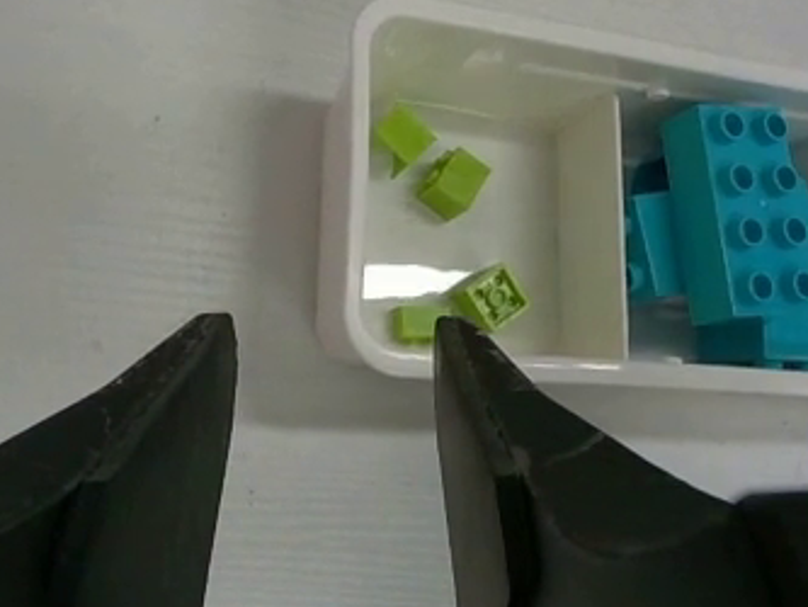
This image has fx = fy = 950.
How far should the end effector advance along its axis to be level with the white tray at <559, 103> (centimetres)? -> 13.5 cm
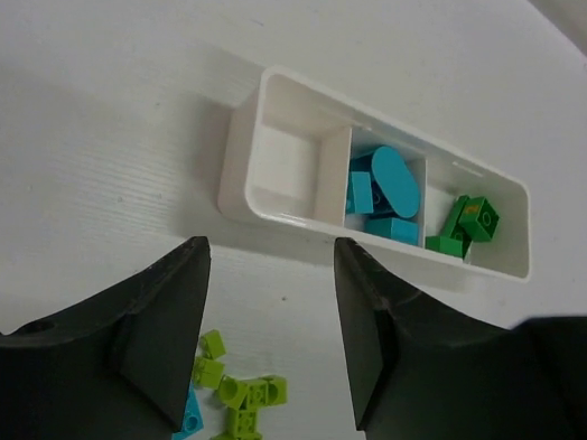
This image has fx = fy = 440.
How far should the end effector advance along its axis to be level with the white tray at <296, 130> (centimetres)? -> 17.3 cm
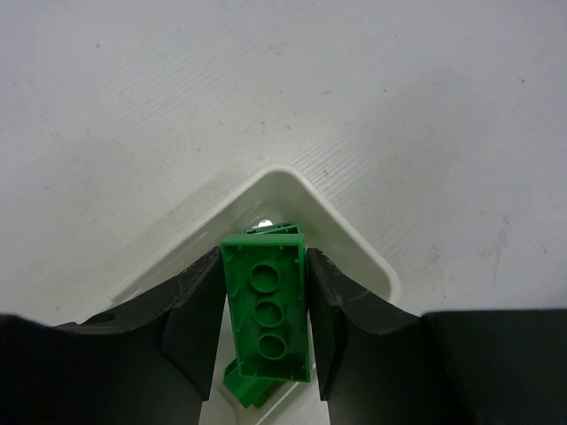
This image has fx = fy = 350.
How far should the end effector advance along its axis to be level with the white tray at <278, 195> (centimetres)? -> 5.5 cm
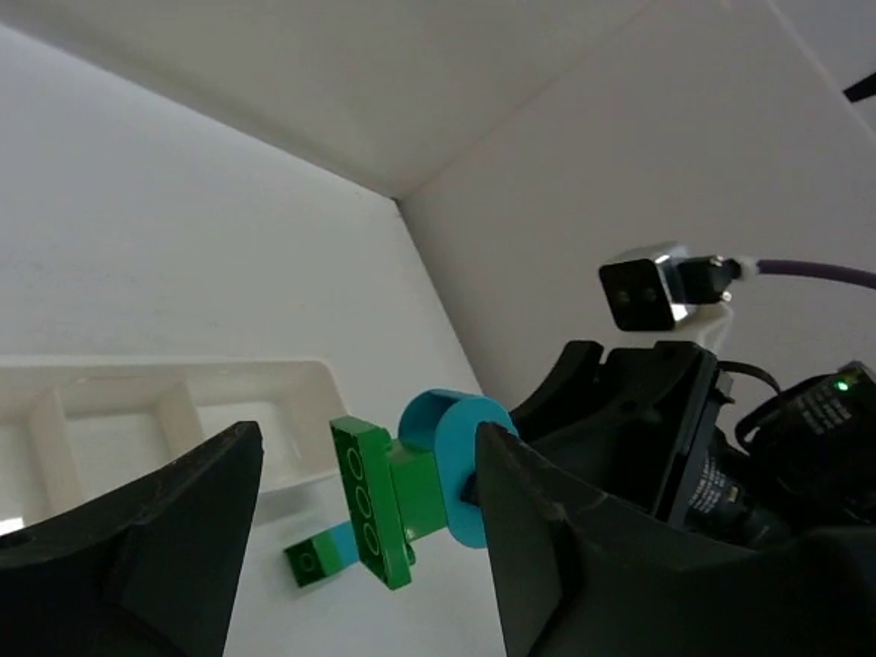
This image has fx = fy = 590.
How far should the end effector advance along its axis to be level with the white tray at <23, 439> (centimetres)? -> 9.5 cm
